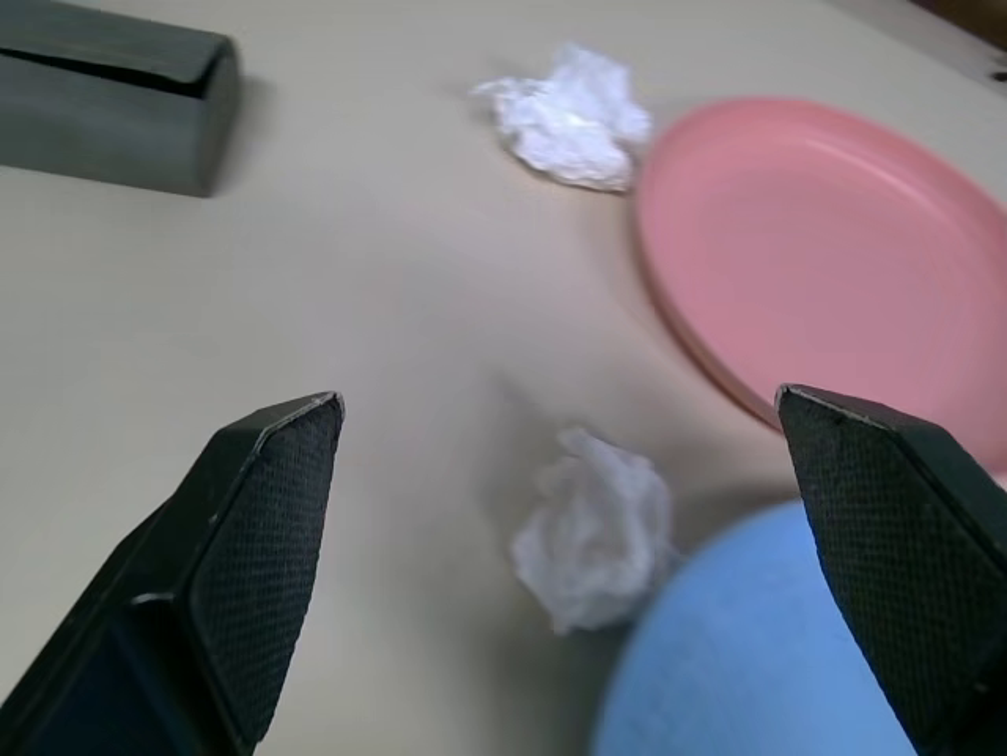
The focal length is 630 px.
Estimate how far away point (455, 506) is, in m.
0.182
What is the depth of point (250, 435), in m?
0.073
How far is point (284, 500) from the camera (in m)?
0.076
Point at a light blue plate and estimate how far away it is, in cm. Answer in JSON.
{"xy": [743, 665], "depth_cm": 15.0}
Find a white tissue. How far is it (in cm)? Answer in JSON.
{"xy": [571, 125], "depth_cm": 24.6}
